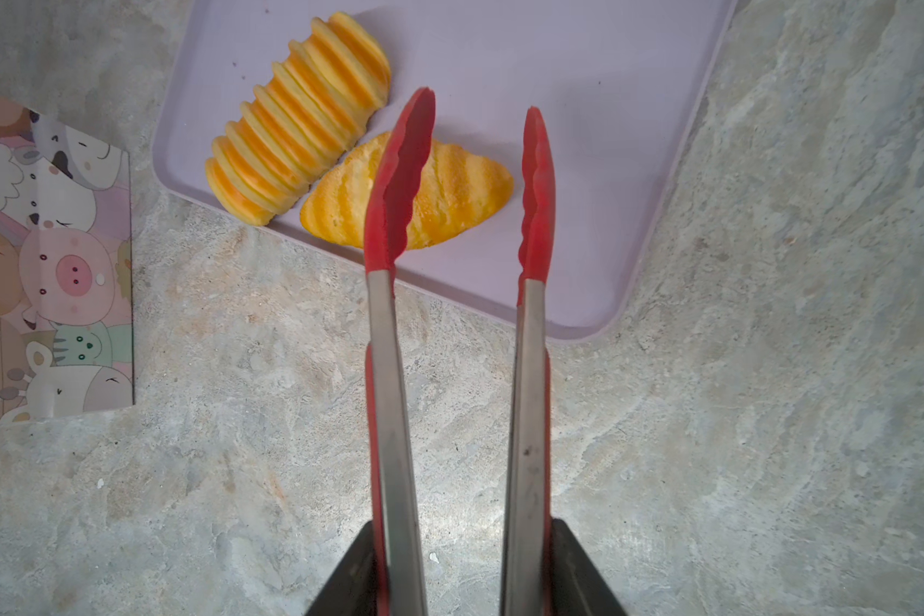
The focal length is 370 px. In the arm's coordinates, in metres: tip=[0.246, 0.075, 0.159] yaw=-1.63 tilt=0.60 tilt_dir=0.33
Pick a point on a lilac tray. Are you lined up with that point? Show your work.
Lilac tray: pixel (596, 51)
Going straight down, the gripper lands at: (516, 437)
Error right in the picture: about 0.055 m
Error up in the picture: about 0.225 m
Picture right, in the arm's axes = (cos(yaw), sin(yaw)) = (cos(-1.63), sin(-1.63)) = (-0.059, -0.998)
Picture up, in the arm's axes = (-sin(yaw), cos(yaw)) = (0.998, -0.059)
Move = error right * picture right + error up * picture up = 0.055 * (-0.059, -0.998) + 0.225 * (0.998, -0.059) = (0.221, -0.068) m
New position = tip + move = (0.246, 0.075) + (0.221, -0.068) = (0.467, 0.007) m
Distance to move = sqrt(0.221^2 + (-0.068)^2) = 0.231 m
Lined up (within 0.02 m)? 0.231 >= 0.02, so no
